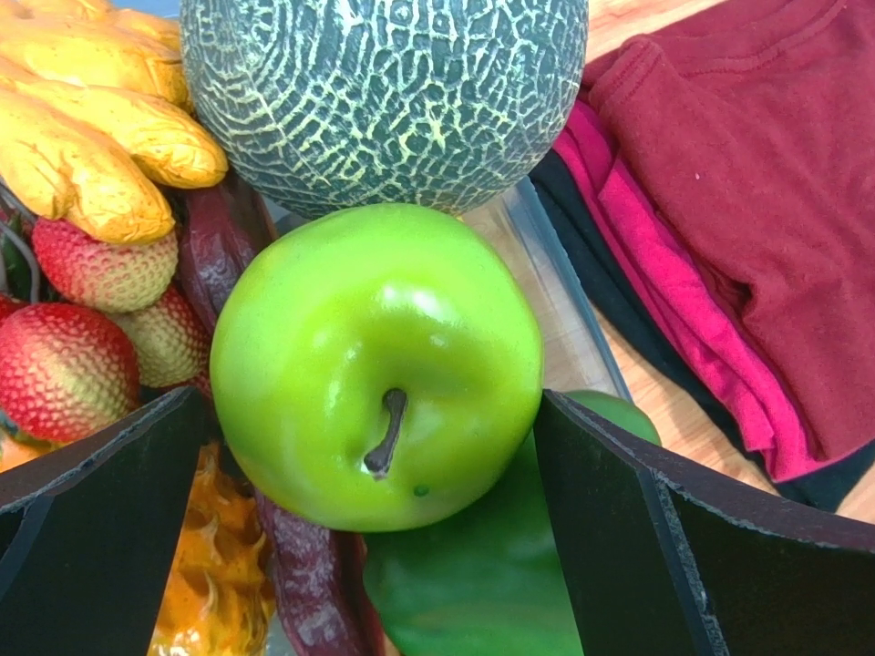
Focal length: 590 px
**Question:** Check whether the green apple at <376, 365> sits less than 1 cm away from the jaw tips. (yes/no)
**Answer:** No

